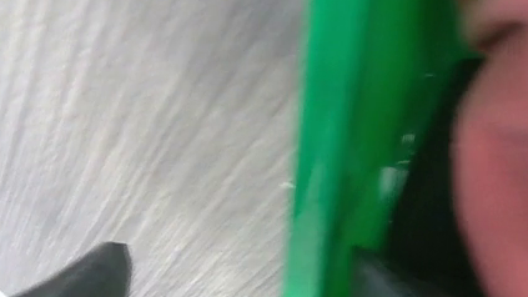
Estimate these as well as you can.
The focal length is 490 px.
To line the gripper up with the green bin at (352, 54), it needs to move 2.6 cm right.
The approach-axis offset between the TCP and the green bin is 1.0 cm.
